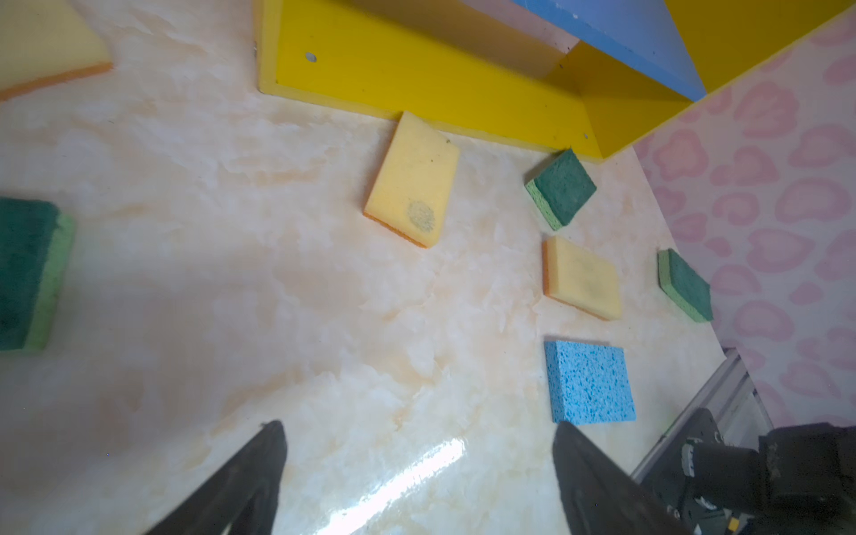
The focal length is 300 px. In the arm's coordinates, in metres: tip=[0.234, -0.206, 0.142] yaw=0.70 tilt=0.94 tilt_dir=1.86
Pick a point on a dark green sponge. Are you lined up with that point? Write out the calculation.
Dark green sponge: at (560, 190)
Where the gripper would land if lowered straight down: (319, 415)
Offset right in the picture ≈ 0.275 m
Offset up in the picture ≈ 0.239 m
Picture right, in the arm's axes = (cos(yaw), sin(yaw)) = (cos(0.70), sin(0.70)) = (0.765, 0.644)
Picture up, in the arm's axes = (-sin(yaw), cos(yaw)) = (-0.644, 0.765)
Move = offset right × picture right + offset up × picture up = 0.275 × (0.765, 0.644) + 0.239 × (-0.644, 0.765) = (0.056, 0.360) m
New position = tip + move = (0.234, -0.206) + (0.056, 0.360) = (0.290, 0.154) m
Length of the move = √(0.056² + 0.360²) = 0.364 m
Lined up (within 0.02 m)? 0.364 ≥ 0.02, so no
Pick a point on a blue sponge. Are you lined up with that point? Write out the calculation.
Blue sponge: at (586, 370)
Where the gripper would land if lowered straight down: (319, 415)
Offset right in the picture ≈ 0.276 m
Offset up in the picture ≈ 0.031 m
Picture right, in the arm's axes = (cos(yaw), sin(yaw)) = (cos(0.70), sin(0.70)) = (0.765, 0.644)
Picture up, in the arm's axes = (-sin(yaw), cos(yaw)) = (-0.644, 0.765)
Move = offset right × picture right + offset up × picture up = 0.276 × (0.765, 0.644) + 0.031 × (-0.644, 0.765) = (0.191, 0.201) m
New position = tip + move = (0.234, -0.206) + (0.191, 0.201) = (0.425, -0.005) m
Length of the move = √(0.191² + 0.201²) = 0.277 m
Lined up (within 0.02 m)? 0.277 ≥ 0.02, so no
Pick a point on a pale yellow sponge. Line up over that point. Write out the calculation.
Pale yellow sponge: at (408, 199)
Where the gripper would land if lowered straight down: (319, 415)
Offset right in the picture ≈ 0.055 m
Offset up in the picture ≈ 0.162 m
Picture right, in the arm's axes = (cos(yaw), sin(yaw)) = (cos(0.70), sin(0.70)) = (0.765, 0.644)
Picture up, in the arm's axes = (-sin(yaw), cos(yaw)) = (-0.644, 0.765)
Move = offset right × picture right + offset up × picture up = 0.055 × (0.765, 0.644) + 0.162 × (-0.644, 0.765) = (-0.062, 0.159) m
New position = tip + move = (0.234, -0.206) + (-0.062, 0.159) = (0.172, -0.047) m
Length of the move = √((-0.062)² + 0.159²) = 0.171 m
Already lined up (within 0.02 m)? 0.171 ≥ 0.02, so no
